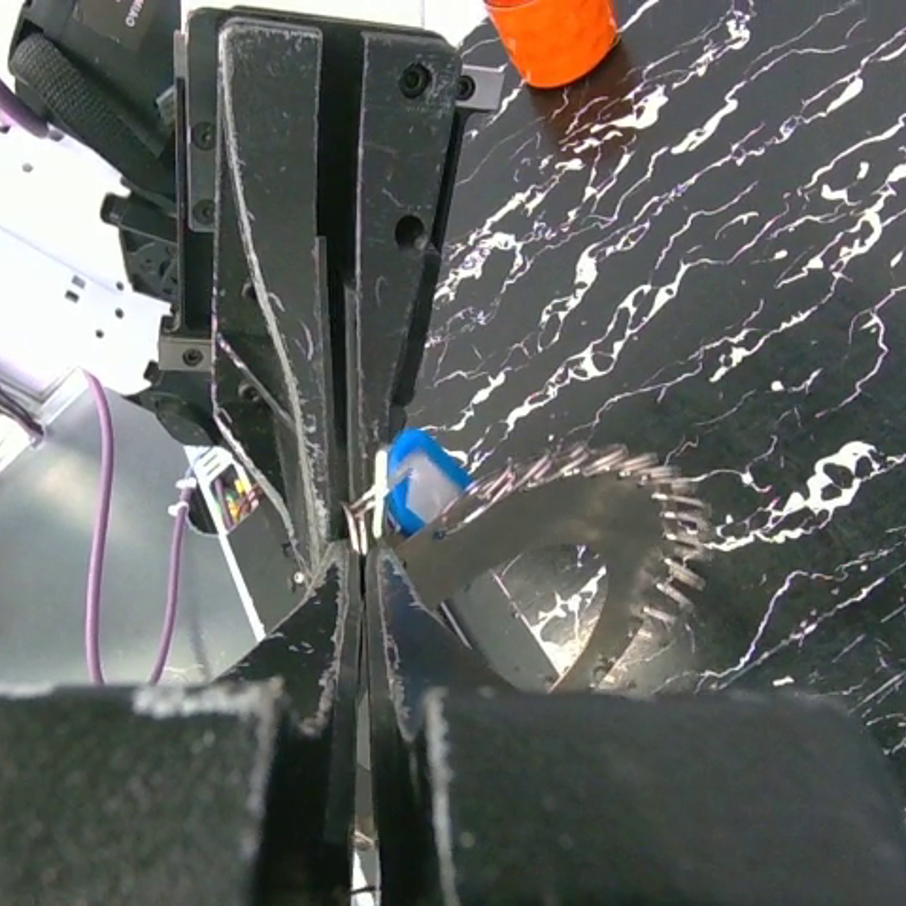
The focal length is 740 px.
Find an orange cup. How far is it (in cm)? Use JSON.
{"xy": [555, 38], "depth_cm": 55.9}
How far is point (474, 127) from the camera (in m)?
0.638
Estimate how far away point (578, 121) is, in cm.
57.5
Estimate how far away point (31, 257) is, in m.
0.423
